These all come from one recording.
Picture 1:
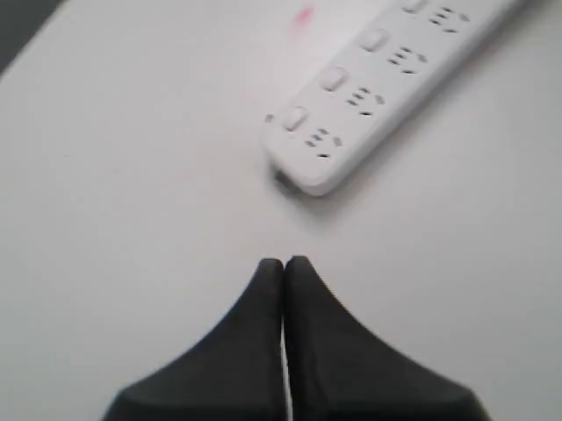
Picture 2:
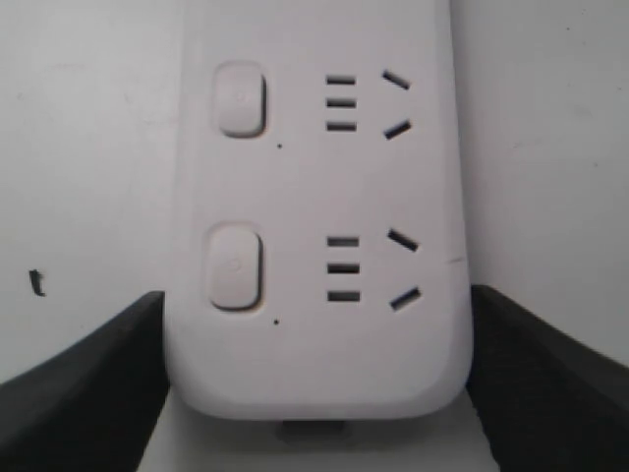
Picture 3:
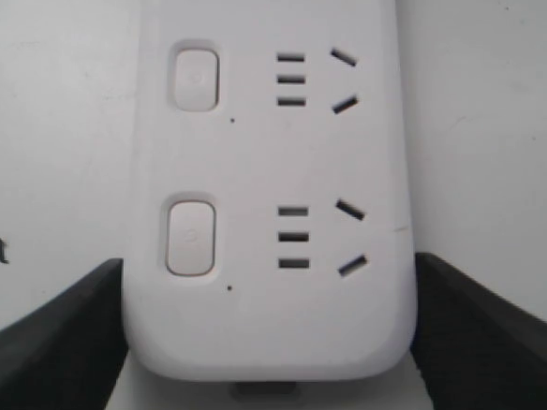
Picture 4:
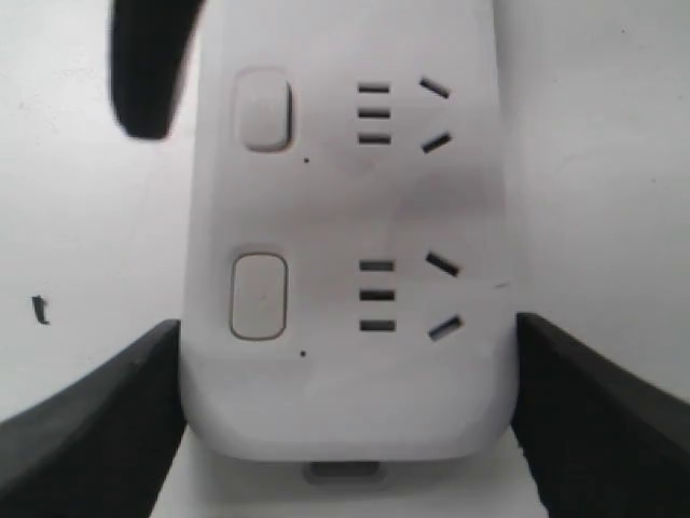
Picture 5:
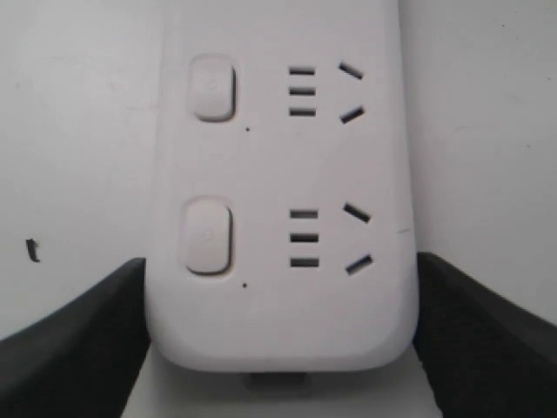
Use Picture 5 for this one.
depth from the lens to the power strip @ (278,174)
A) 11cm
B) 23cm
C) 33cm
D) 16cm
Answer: A
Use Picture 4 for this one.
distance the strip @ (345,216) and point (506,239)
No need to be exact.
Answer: 3cm
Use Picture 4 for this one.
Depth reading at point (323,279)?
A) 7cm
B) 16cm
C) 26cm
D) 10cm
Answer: D
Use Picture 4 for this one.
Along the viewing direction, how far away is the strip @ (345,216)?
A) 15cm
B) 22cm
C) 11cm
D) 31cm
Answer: C
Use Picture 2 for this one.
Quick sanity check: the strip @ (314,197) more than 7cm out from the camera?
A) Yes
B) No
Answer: A
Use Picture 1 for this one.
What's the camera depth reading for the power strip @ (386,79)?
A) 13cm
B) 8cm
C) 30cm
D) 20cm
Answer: C
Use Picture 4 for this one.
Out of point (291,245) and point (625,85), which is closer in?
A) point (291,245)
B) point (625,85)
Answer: A
